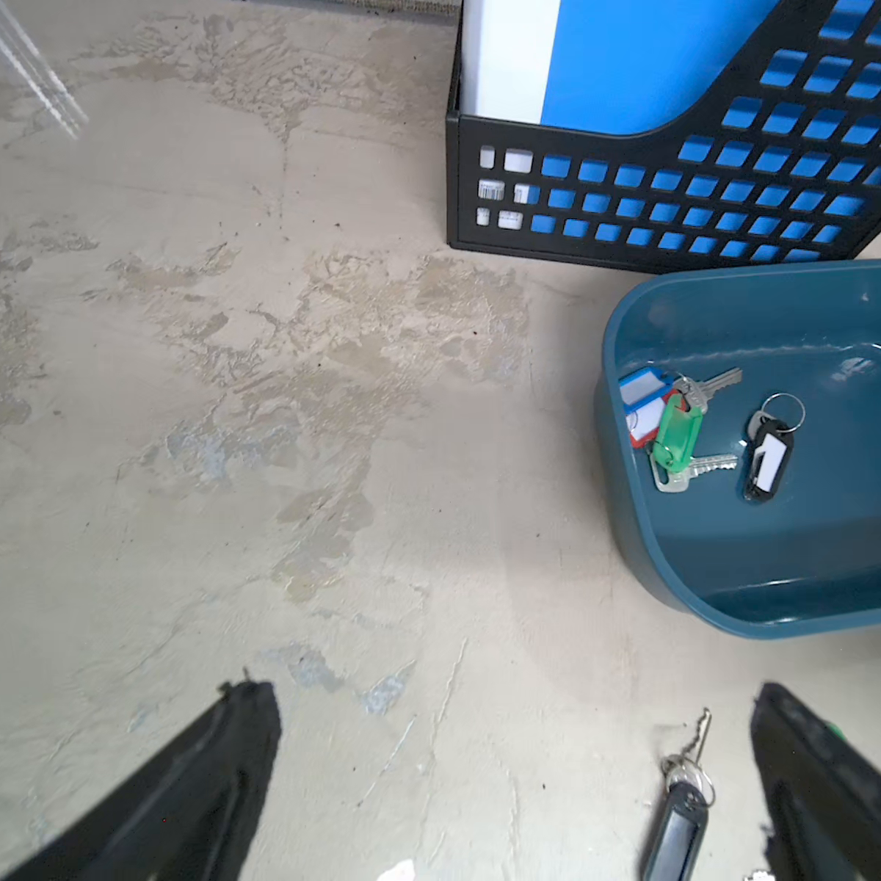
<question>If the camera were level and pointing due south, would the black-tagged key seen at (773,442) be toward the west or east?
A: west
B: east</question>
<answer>A</answer>
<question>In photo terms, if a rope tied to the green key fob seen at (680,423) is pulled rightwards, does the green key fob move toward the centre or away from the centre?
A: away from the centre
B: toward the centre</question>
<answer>A</answer>
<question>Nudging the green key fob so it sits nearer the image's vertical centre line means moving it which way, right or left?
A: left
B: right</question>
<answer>A</answer>
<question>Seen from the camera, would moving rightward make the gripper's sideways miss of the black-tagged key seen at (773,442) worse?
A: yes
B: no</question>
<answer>B</answer>
